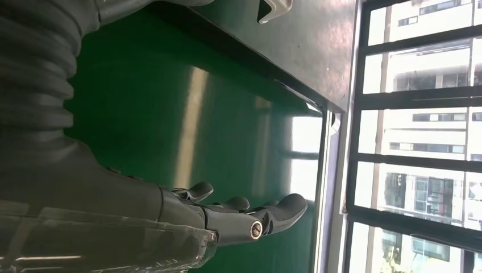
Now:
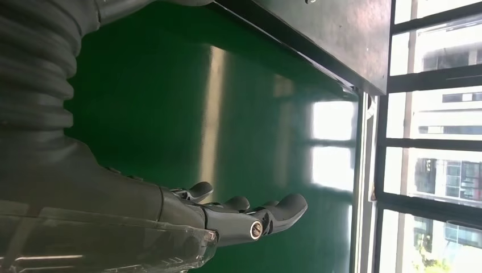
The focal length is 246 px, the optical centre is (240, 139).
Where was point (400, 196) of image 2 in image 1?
[370, 209]
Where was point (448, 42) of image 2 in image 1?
[416, 66]
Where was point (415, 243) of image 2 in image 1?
[385, 255]
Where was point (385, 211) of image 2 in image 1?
[355, 224]
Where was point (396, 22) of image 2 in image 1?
[370, 44]
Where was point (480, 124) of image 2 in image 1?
[443, 143]
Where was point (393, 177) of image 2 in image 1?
[364, 190]
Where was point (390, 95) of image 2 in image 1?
[363, 112]
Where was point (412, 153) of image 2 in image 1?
[382, 168]
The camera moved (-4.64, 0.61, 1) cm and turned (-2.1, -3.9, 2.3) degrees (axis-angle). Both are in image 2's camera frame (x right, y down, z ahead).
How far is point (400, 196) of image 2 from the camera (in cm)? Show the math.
Same point in image 1: (370, 209)
Lens distortion: small
Without the rotation = (370, 209) rotated by (2.1, 3.9, -2.3) degrees = (394, 196)
Shift in x = 394 - 400 = -6 px, too small to triangulate
Estimated depth ≈ 228.3 cm
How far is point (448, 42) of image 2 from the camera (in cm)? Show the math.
Same point in image 1: (416, 66)
Lens distortion: small
Without the rotation = (416, 66) rotated by (2.1, 3.9, -2.3) degrees = (442, 44)
Shift in x = 442 - 448 = -6 px, too small to triangulate
Estimated depth ≈ 242.0 cm
